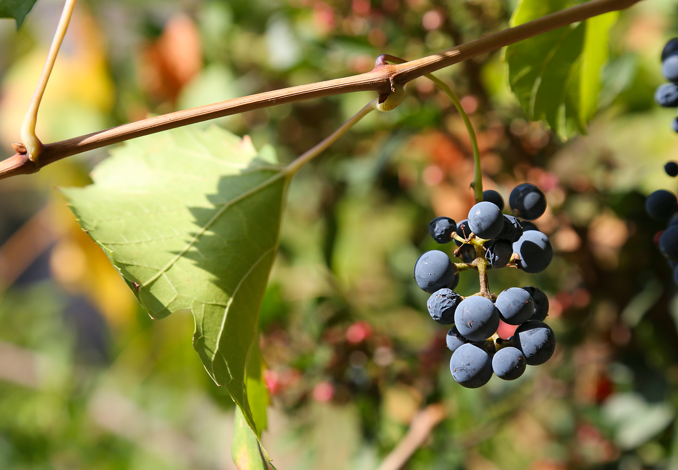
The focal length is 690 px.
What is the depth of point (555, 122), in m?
0.226
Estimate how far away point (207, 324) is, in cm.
19.3
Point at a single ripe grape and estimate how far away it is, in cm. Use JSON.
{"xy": [477, 318], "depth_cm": 16.3}
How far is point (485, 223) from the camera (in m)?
0.164
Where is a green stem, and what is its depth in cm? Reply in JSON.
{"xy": [465, 119], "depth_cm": 19.0}
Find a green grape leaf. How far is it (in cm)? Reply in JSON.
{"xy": [194, 240], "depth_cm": 20.5}
